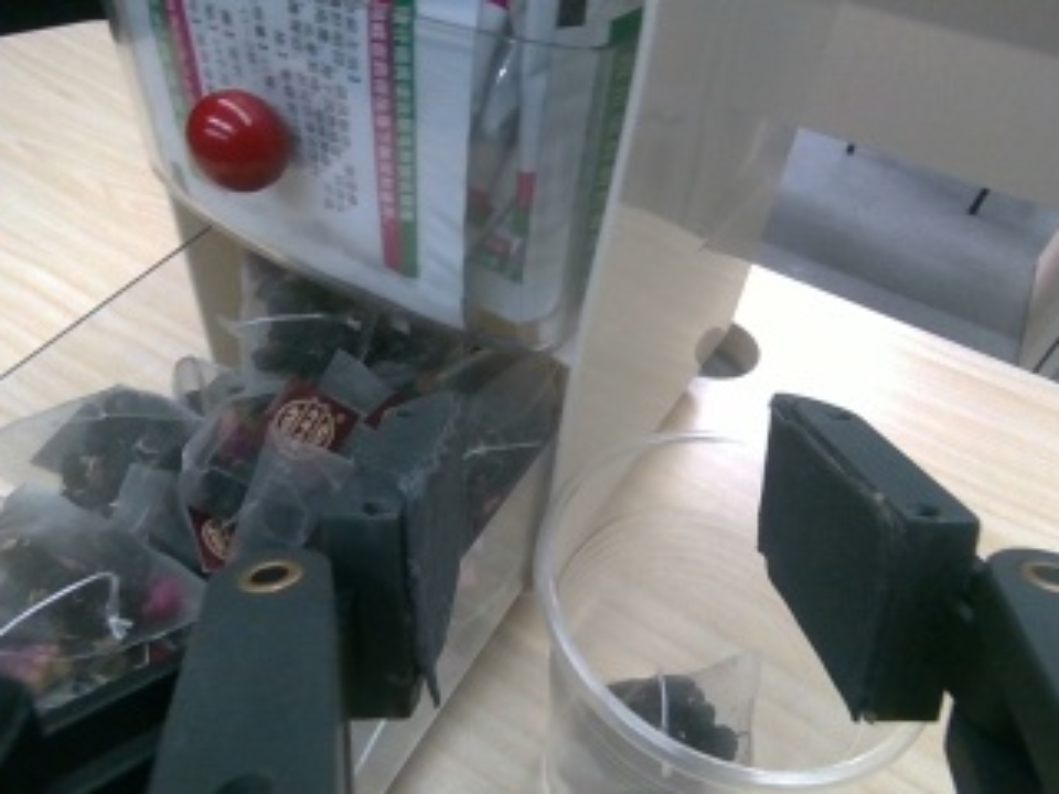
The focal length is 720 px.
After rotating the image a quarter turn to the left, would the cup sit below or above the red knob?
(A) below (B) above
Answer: (B)
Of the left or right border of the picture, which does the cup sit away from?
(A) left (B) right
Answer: (A)
